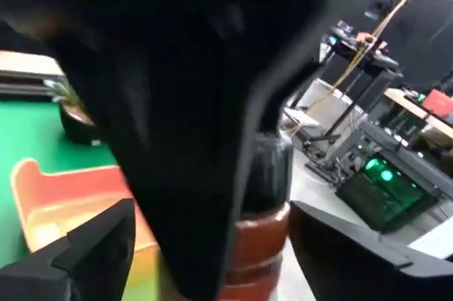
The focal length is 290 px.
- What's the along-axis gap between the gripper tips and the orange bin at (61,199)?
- About 9.3 in, forward only.
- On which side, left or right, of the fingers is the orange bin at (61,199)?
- The answer is left.
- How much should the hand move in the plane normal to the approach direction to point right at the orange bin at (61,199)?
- It's 6.9 in to the left and 4.8 in down.
